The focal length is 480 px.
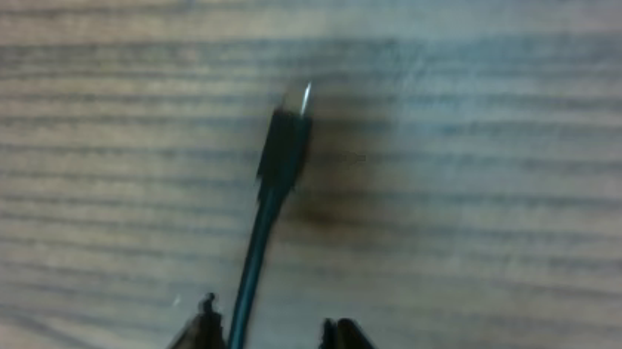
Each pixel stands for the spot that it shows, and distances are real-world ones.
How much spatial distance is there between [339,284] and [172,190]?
56 mm

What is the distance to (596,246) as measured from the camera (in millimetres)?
135

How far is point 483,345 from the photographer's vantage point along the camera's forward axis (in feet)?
0.453

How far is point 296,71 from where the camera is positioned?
13.5 centimetres

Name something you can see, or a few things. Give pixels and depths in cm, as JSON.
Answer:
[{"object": "charger", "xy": [261, 228], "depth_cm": 13.5}]

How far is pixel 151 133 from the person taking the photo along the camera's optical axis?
0.138 metres

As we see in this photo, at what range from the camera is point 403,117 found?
13.5 cm

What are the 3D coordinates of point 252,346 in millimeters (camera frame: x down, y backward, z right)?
(51, -141, -17)

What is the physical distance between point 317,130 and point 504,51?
2.16 inches

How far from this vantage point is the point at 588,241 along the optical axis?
0.135m

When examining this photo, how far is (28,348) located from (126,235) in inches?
1.91

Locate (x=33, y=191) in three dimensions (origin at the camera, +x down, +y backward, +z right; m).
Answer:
(0.005, -0.141, -0.084)

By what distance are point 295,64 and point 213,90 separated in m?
0.025

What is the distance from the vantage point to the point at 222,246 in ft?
0.458

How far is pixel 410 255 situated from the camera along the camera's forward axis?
0.137 m
